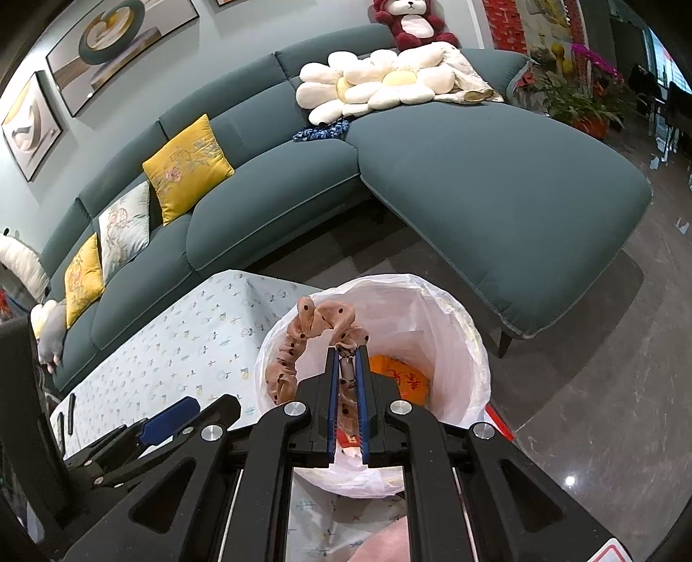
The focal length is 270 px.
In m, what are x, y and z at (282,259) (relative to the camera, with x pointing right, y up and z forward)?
(-0.298, 0.142, 1.193)

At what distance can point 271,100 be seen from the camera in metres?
1.07

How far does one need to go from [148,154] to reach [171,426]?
1.53m

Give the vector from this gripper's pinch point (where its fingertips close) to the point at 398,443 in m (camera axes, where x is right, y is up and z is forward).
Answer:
(0.013, -0.007, -0.063)

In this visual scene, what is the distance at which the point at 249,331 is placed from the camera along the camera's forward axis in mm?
390

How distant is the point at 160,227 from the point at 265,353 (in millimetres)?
1142

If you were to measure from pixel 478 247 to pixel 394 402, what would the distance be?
1.464ft

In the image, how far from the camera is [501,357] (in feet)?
2.11

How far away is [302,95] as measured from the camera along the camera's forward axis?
40.74 inches

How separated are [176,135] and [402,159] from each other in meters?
1.21

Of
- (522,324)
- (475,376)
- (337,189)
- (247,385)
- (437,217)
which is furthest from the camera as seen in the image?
(337,189)

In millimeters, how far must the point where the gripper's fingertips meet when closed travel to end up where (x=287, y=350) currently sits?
40

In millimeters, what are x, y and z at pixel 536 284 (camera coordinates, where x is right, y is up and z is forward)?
(313, 10, 367)

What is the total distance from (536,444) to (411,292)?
0.57 metres

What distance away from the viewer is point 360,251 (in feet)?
3.54

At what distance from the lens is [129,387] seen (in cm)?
40.8

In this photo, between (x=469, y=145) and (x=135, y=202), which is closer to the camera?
(x=469, y=145)

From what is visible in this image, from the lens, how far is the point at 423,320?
1.117 ft

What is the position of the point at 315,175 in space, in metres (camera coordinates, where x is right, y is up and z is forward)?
(-0.107, 0.384, 0.832)

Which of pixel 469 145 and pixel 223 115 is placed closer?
pixel 469 145

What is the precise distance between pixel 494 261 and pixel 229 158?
1.21 m

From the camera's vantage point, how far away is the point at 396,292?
13.13 inches

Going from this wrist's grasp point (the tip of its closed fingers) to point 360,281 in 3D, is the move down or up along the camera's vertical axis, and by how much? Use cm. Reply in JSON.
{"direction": "up", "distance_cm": 4.8}

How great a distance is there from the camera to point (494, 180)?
1.602 ft

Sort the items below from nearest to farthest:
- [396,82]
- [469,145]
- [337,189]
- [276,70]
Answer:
[469,145] < [337,189] < [396,82] < [276,70]

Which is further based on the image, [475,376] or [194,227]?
[194,227]

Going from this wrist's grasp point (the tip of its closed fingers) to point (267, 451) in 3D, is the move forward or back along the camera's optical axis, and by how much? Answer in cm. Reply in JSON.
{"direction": "back", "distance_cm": 7.1}
